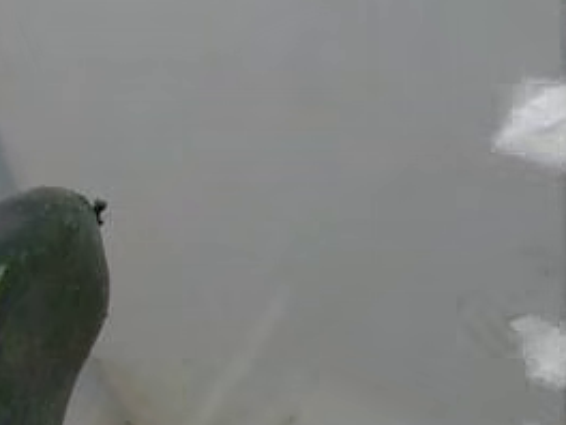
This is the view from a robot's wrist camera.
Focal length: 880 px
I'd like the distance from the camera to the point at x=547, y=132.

Close to 31.7 centimeters.

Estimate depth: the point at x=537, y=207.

34.1 centimeters.

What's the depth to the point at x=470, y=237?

It's about 37.4 centimeters away.

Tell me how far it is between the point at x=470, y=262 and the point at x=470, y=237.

It's about 1.6 centimeters.

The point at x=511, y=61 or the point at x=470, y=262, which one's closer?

The nearer one is the point at x=511, y=61.

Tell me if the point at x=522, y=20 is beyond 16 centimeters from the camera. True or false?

True.

